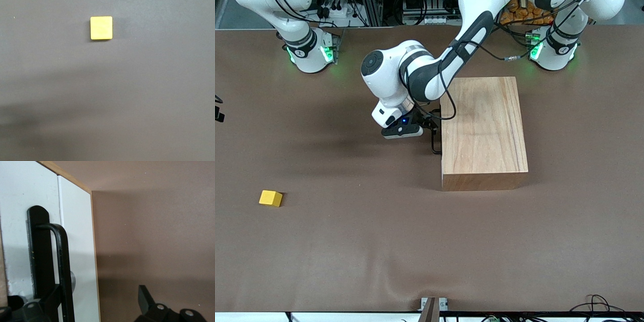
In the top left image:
In reality, the block seen at (x=101, y=28) is 0.05 metres wide.
